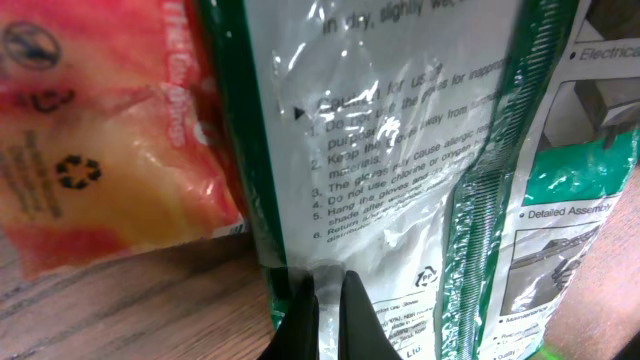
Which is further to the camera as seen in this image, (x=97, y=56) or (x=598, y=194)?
(x=598, y=194)

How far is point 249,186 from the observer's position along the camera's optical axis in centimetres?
6.2

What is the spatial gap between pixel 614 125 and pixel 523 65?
0.039 meters

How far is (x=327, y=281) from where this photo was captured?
8.8 centimetres

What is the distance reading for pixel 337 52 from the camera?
54 mm

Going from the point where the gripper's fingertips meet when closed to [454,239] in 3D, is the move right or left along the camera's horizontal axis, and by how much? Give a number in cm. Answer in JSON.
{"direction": "right", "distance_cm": 4.3}

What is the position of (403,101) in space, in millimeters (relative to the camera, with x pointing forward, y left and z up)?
(64, -16, 16)

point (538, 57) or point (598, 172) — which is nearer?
point (538, 57)

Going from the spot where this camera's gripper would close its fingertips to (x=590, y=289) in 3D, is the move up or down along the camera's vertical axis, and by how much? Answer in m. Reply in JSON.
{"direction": "down", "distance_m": 0.040}

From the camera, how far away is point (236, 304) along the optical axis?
0.091 meters

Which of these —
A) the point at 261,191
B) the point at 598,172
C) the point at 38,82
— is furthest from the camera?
the point at 598,172

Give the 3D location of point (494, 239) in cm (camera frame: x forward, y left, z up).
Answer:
(10.5, -5.6, -1.9)

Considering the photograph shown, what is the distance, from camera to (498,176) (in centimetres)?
9.3

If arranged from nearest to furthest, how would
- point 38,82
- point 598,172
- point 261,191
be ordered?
point 38,82 < point 261,191 < point 598,172

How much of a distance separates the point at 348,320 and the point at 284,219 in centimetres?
2.5

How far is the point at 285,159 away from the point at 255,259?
0.131ft

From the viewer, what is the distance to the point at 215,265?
0.084 metres

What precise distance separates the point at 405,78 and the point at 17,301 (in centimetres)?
9.0

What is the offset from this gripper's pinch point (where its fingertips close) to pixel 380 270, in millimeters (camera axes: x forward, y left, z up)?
(4, -19, 6)

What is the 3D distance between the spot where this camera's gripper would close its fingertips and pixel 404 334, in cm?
4.1

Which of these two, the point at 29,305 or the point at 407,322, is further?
the point at 407,322

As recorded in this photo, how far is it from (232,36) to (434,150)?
0.051 meters

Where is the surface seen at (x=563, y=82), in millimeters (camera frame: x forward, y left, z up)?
(78, -59, 24)

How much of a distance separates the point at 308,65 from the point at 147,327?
2.94 inches

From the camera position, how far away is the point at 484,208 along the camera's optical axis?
98mm

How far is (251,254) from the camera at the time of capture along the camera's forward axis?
0.088m

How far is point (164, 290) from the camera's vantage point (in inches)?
3.15
